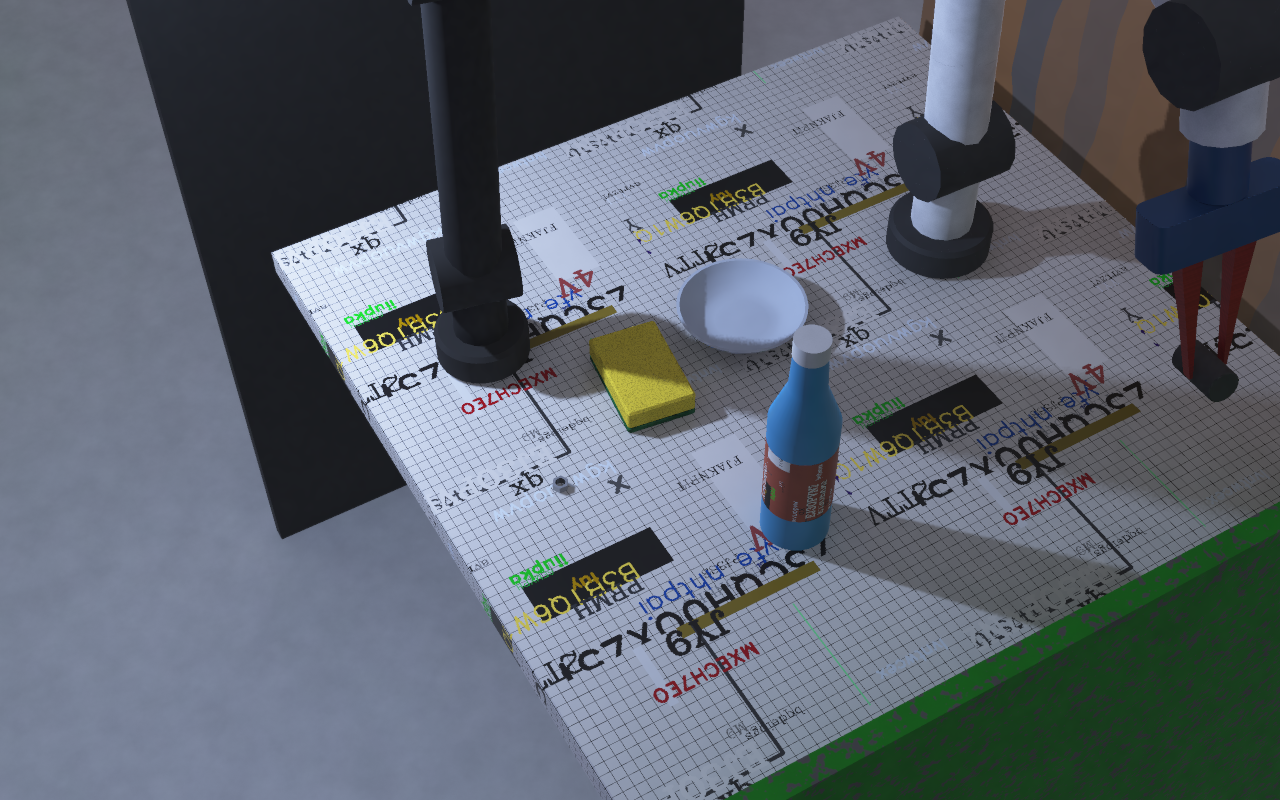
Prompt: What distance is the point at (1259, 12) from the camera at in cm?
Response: ~114cm

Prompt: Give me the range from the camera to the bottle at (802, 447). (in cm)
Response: ~134cm

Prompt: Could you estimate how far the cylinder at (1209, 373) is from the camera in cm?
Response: ~135cm

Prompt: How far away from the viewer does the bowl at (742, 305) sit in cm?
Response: ~163cm

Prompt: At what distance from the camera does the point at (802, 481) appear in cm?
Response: ~137cm

